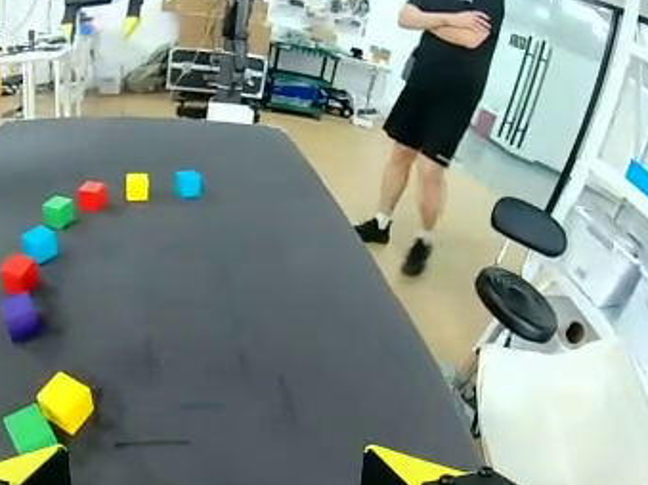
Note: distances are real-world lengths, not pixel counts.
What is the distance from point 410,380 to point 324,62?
4.402 metres

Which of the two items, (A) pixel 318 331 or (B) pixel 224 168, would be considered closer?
(A) pixel 318 331

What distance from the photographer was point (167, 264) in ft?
1.415

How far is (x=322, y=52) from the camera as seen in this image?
4.038 m

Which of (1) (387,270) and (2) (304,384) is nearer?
(2) (304,384)

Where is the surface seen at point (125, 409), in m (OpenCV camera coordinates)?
(-0.152, 0.129, 0.266)

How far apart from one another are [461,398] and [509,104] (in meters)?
3.669

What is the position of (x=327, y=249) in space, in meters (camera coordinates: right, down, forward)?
(0.005, 0.009, 0.552)

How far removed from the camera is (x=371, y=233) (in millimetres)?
2260

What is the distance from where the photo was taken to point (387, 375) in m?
0.387

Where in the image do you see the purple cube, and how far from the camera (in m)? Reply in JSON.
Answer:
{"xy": [21, 319], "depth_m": 0.271}

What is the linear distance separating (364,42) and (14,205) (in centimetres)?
483.6

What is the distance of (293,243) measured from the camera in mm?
539

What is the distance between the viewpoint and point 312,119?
4.203 m

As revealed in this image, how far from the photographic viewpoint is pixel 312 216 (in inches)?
24.42

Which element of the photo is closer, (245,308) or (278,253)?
(245,308)

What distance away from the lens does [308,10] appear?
4101 mm

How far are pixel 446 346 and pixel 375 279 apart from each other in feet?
4.453
